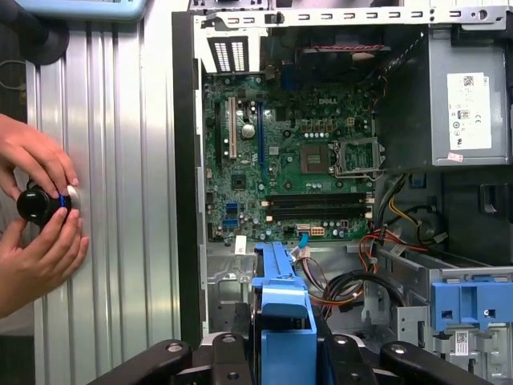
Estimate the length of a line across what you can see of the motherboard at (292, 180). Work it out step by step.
Physical size ≈ 21.7 cm
Endpoints: (291, 91), (293, 240)
Size in pixels = √((293 - 291)² + (240 - 91)²) = 149 px
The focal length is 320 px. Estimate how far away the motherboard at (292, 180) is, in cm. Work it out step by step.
Depth = focal length · physical size / size in pixels = 320 · 21.7 / 149 = 46.6 cm
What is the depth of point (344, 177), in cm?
45.4
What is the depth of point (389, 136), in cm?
42.2
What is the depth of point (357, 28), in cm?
30.9
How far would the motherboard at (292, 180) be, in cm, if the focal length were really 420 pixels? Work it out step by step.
Depth = focal length · physical size / size in pixels = 420 · 21.7 / 149 = 61.2 cm
